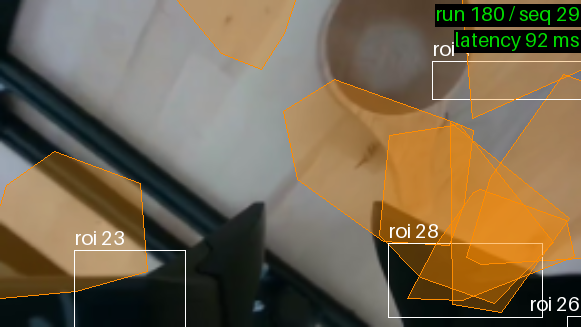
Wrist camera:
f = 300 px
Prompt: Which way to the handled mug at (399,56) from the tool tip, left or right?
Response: right

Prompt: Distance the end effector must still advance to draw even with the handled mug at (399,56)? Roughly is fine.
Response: 5 inches

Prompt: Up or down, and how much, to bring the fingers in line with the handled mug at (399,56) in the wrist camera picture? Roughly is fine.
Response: 2 inches up

